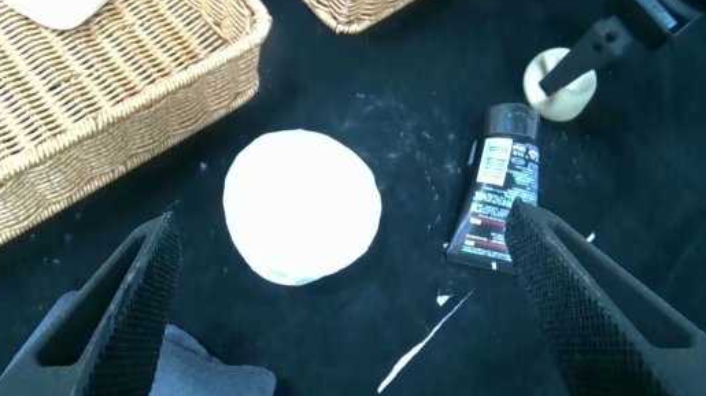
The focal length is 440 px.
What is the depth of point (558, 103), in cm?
38.5
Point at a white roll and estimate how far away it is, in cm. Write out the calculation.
Position in the image: (302, 192)
Edge pixels: (228, 228), (373, 179)
Size in the image = sqrt((373 - 228)**2 + (228 - 179)**2) = 153 px
True size ~ 10.4 cm
Distance = focal length * true size / size in the image = 440 * 10.4 / 153 = 29.9 cm
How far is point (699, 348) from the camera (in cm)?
7.3
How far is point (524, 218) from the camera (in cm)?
11.1
